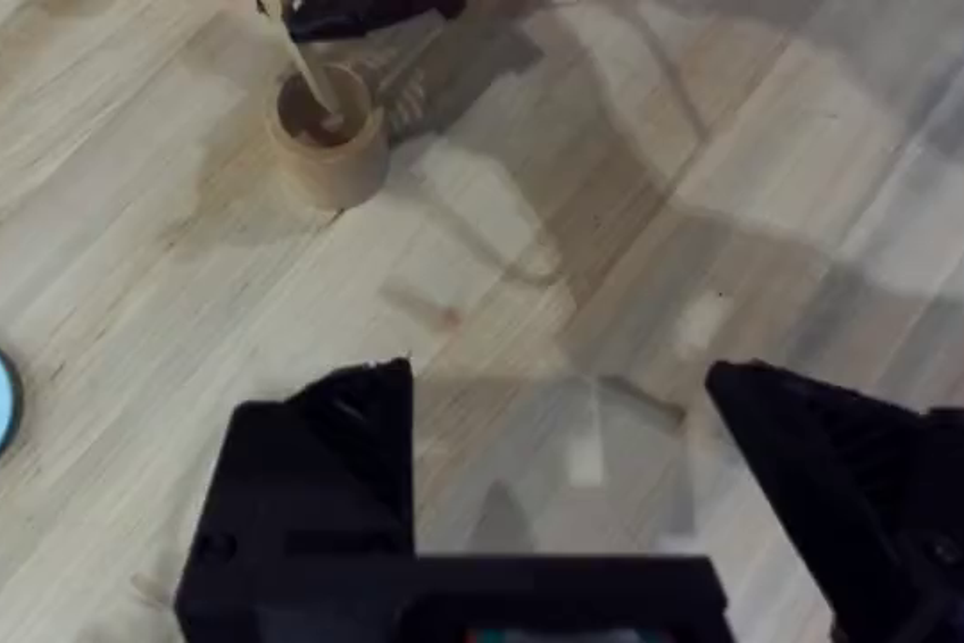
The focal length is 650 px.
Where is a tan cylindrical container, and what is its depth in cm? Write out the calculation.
Position in the image: (331, 158)
Opposite edges: (277, 156), (383, 120)
Size in the image = √((383 - 277)² + (156 - 120)²) = 112 px
True size ≈ 5.3 cm
Depth = focal length · true size / size in the image = 650 · 5.3 / 112 = 30.8 cm
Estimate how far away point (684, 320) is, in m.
0.350
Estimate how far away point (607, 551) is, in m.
0.324
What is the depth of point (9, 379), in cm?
32.7
